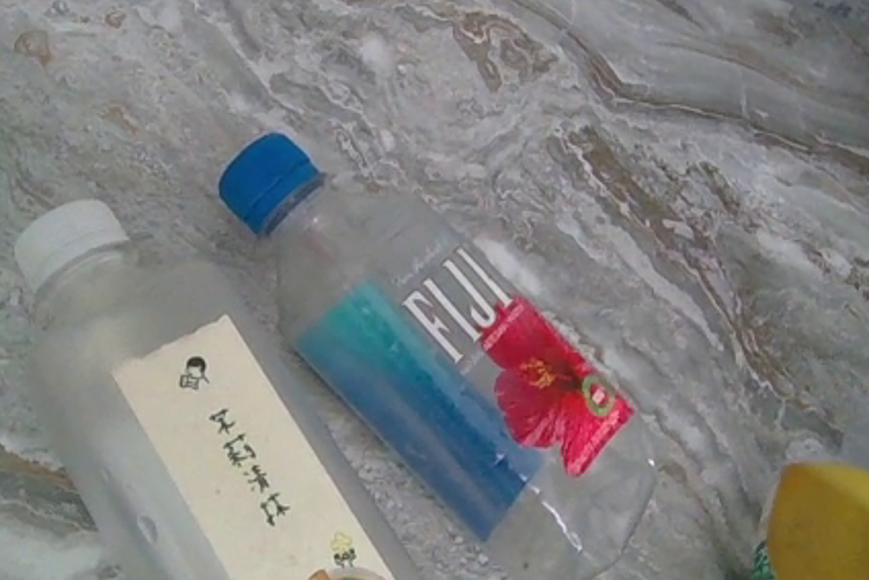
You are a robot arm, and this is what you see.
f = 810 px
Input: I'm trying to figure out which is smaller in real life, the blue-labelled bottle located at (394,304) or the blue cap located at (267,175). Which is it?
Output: blue cap
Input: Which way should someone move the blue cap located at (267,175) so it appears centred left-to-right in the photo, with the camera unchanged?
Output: right
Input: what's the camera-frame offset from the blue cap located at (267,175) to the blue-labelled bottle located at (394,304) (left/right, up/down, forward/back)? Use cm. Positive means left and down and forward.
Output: (-3.9, 3.8, -2.1)
